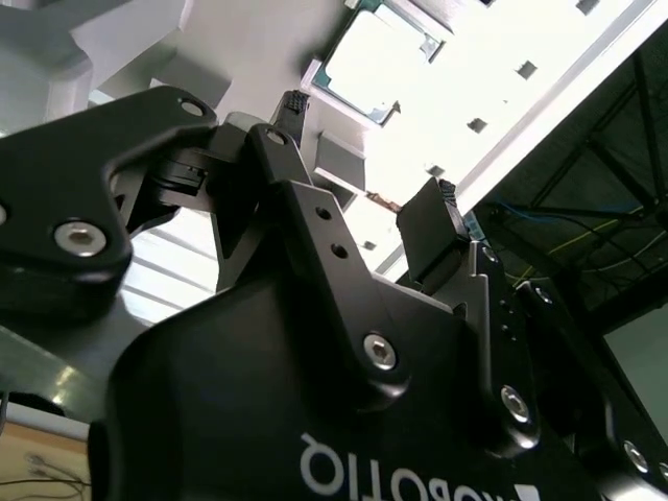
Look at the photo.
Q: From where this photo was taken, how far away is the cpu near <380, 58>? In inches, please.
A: The camera is separated from the cpu near <380, 58> by 8.5 inches.
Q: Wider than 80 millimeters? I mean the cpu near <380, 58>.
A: no
